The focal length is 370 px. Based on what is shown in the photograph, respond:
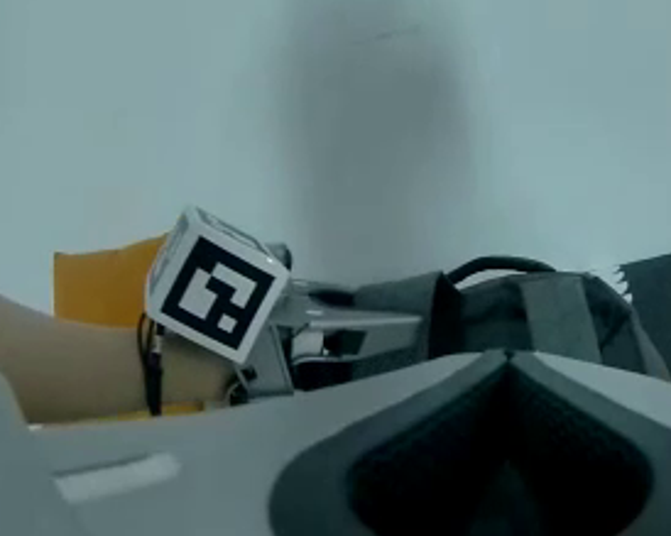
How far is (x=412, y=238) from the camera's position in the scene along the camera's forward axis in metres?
0.52

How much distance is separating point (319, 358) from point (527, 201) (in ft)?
1.07

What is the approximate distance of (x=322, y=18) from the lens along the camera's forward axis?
1.450 feet

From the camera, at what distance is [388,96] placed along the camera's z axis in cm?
44.9

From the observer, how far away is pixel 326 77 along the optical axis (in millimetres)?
473

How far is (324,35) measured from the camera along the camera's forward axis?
450 mm

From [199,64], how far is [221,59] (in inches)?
1.78

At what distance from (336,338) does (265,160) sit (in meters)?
0.36

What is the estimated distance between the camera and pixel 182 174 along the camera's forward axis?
0.66 meters

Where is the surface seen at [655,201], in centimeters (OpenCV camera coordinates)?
(40.2, -7.0, 35.2)

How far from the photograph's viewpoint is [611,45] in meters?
0.30

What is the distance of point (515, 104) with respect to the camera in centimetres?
38.1

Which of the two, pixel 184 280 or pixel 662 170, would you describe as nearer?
pixel 184 280

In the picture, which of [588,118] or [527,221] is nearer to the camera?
[588,118]

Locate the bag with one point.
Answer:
(532, 307)

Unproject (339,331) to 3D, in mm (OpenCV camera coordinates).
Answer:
(2, 45, 281)

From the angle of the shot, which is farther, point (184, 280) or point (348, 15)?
point (348, 15)

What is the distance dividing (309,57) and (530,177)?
1.110 feet
